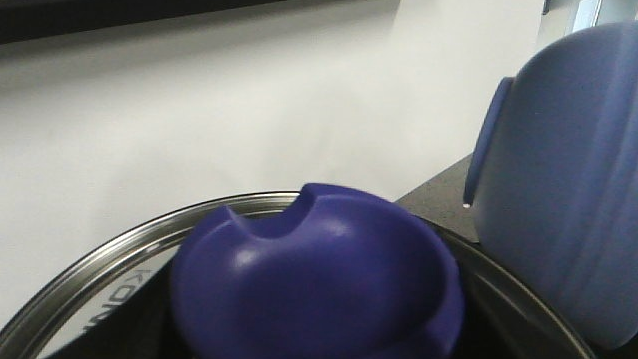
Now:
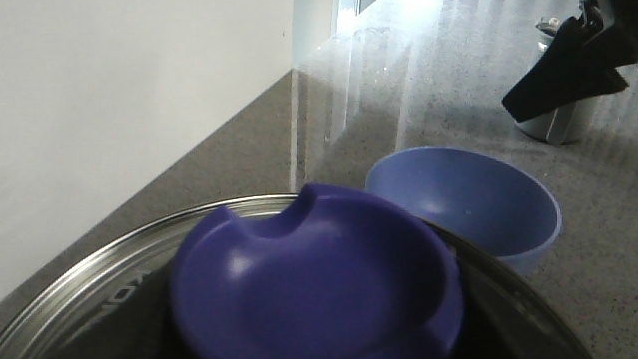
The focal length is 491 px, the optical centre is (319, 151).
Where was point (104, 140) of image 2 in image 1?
[384, 162]
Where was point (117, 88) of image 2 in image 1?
[399, 128]
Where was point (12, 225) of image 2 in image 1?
hidden
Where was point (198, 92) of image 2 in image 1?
[445, 136]
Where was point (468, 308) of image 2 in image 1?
on the gripper
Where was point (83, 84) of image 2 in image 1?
[383, 123]
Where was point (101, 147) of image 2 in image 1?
[382, 166]
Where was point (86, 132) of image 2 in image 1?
[377, 155]
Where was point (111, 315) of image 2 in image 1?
on the gripper
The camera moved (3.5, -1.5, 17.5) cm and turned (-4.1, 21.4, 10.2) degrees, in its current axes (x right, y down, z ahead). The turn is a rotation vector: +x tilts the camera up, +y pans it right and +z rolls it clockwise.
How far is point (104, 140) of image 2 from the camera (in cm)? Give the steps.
Match in image 1: (384, 162)
Lens distortion: small
Corrected for the turn = (384, 162) rotated by (4.1, -21.4, -10.2) degrees = (196, 131)
Disparity in x = 196 - 104 = 92 px
Pixels from centre = 196 - 319 = -123 px
Depth = (focal length * move right - pixels from centre * move ahead) / disparity = (491 * 3.5 - (-123) * 17.5) / 92 = (1718.5 - (-2152.5)) / 92 = 3871 / 92 = 42.1 cm
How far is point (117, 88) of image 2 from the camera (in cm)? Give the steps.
Match in image 1: (399, 128)
Lens distortion: small
Corrected for the turn = (399, 128) rotated by (4.1, -21.4, -10.2) degrees = (205, 94)
Disparity in x = 205 - 117 = 88 px
Pixels from centre = 205 - 319 = -114 px
Depth = (focal length * move right - pixels from centre * move ahead) / disparity = (491 * 3.5 - (-114) * 17.5) / 88 = (1718.5 - (-1995)) / 88 = 3713.5 / 88 = 42.2 cm
